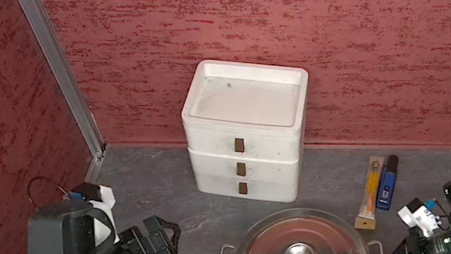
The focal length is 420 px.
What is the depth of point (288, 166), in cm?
100.4
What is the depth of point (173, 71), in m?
1.069
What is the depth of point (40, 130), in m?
0.978
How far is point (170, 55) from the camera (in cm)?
103.7
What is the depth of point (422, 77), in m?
1.087
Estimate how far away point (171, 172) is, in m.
1.171
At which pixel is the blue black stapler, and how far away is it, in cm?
(388, 185), 108.6 cm
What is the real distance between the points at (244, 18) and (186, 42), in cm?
15.8
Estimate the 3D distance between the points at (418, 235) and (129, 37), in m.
0.792
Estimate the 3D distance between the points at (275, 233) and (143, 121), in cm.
60.1
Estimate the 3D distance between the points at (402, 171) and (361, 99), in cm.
23.9
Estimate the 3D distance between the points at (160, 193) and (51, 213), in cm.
69.1
